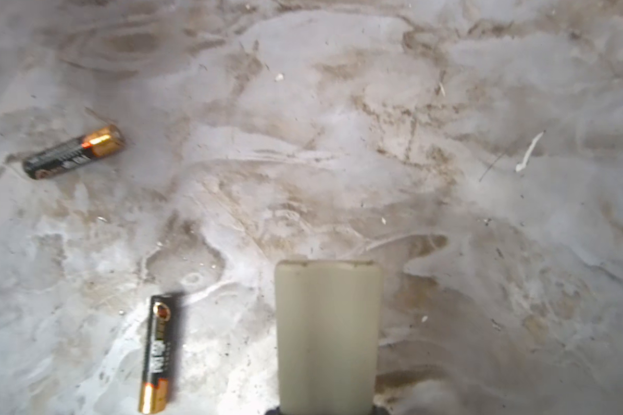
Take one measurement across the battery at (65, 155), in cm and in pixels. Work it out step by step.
True size ~ 4.5 cm
Edge pixels: (25, 172), (121, 134)
Size in the image = sqrt((121 - 25)**2 + (172 - 134)**2) = 103 px
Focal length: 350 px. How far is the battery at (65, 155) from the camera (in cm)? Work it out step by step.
Distance from the camera = focal length * true size / size in the image = 350 * 4.5 / 103 = 15.3 cm
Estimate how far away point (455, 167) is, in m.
0.147
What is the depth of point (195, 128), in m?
0.160
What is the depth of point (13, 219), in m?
0.163
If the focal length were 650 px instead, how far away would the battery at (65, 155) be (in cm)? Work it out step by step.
Distance from the camera = focal length * true size / size in the image = 650 * 4.5 / 103 = 28.4 cm
